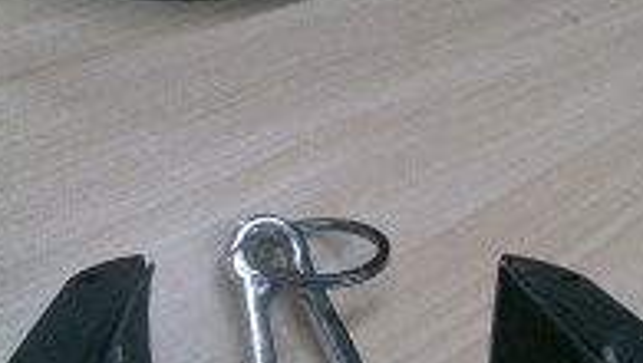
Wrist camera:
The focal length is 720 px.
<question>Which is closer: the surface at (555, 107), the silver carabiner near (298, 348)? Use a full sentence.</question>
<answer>Checking the surface at (555, 107) against the silver carabiner near (298, 348), the one with less depth is the silver carabiner near (298, 348).</answer>
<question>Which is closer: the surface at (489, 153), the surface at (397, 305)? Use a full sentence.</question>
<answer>Checking the surface at (489, 153) against the surface at (397, 305), the one with less depth is the surface at (397, 305).</answer>
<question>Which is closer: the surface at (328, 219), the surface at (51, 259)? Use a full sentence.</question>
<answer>Checking the surface at (328, 219) against the surface at (51, 259), the one with less depth is the surface at (51, 259).</answer>
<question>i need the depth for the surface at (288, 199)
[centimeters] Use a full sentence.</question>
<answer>From where the picture was taken, the surface at (288, 199) is about 17.7 cm away.</answer>
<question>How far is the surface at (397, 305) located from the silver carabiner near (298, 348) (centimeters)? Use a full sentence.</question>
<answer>The 3D distance between the surface at (397, 305) and the silver carabiner near (298, 348) comes to 2.9 cm.</answer>
